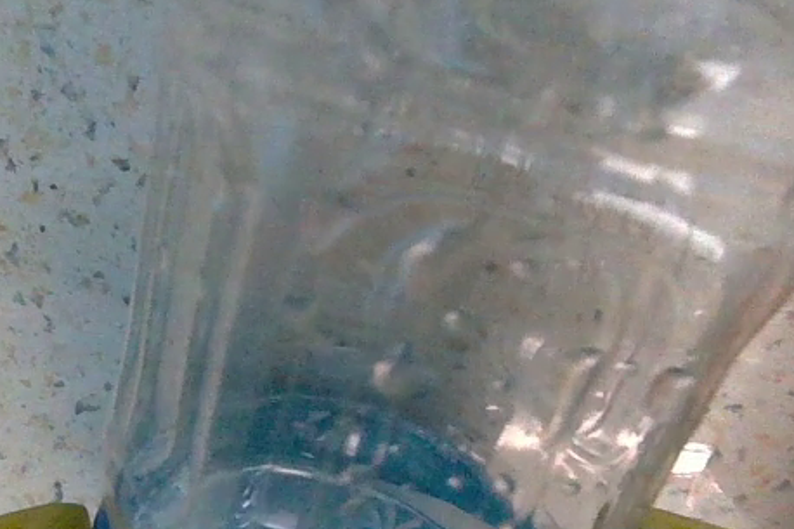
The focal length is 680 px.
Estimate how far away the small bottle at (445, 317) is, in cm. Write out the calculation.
Actual size ~ 9.9 cm
Opposite edges: (138, 272), (733, 360)
Size in the image = sqrt((733 - 138)**2 + (360 - 272)**2) = 601 px
Depth = focal length * actual size / size in the image = 680 * 9.9 / 601 = 11.2 cm
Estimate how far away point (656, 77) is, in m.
0.091
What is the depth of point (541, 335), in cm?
10.7
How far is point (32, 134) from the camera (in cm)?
10.7
